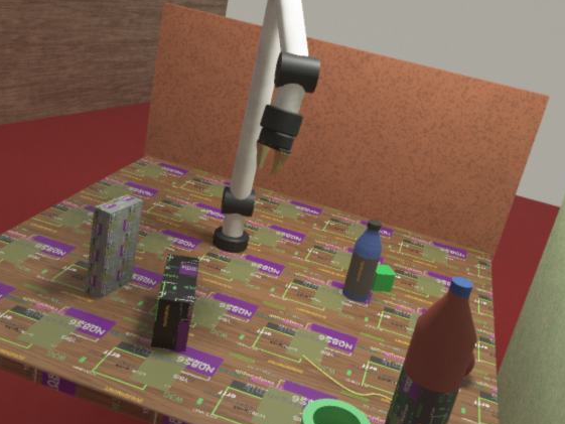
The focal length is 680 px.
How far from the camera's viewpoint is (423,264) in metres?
1.755

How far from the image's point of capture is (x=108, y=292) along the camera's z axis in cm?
132.0

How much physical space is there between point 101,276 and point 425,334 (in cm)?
63.7

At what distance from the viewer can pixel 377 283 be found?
5.100ft

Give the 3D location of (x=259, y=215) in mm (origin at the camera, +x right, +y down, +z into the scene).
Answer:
(-63, 8, 1838)

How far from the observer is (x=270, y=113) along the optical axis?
1.205 m

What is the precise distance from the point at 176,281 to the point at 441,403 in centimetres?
50.7

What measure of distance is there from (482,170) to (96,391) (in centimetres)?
120.7

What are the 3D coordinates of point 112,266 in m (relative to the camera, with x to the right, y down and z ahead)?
(-0.326, 0.104, 1.301)

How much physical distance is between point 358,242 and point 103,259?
0.536 m

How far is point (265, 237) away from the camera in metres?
1.714

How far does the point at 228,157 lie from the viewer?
203.1cm

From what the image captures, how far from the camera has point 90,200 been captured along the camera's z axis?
1.705 m

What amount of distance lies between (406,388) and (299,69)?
56.4 centimetres

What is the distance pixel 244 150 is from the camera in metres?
1.498

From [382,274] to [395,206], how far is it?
436mm

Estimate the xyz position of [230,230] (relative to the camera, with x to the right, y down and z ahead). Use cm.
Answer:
(-12.3, 4.2, 158.8)

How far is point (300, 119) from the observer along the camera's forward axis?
121.7cm
